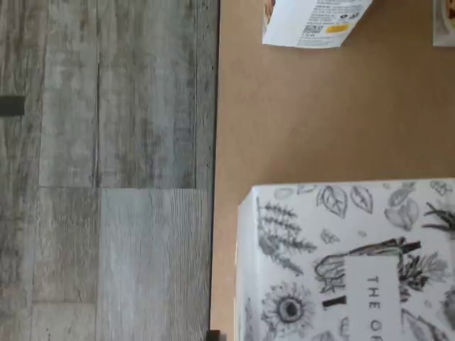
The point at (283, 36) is twenty millimetres above the table.
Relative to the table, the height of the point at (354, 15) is fifty-three millimetres.
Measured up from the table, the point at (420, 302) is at one hundred eighty-four millimetres.
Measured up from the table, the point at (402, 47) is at zero millimetres.
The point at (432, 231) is one hundred eighty-three millimetres above the table.
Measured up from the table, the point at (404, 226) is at one hundred eighty-three millimetres.
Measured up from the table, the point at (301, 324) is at one hundred eighty-four millimetres.
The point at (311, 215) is one hundred eighty-one millimetres above the table.
